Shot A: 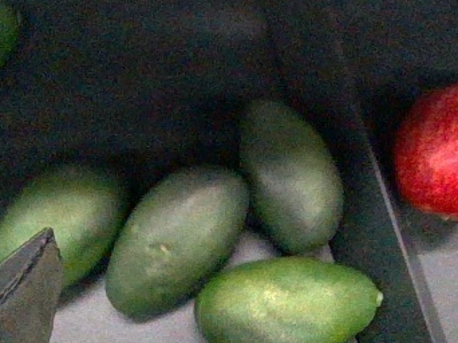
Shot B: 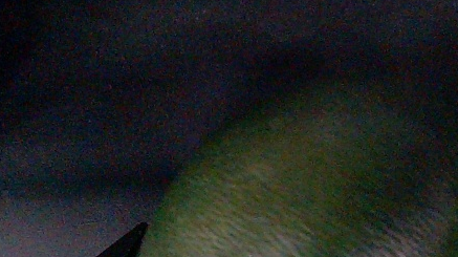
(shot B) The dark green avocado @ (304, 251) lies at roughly 6.3 centimeters from the camera.
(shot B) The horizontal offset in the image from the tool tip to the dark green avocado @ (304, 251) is 0.5 centimeters to the left.
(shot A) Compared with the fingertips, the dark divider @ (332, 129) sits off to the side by 5.7 centimeters to the right.
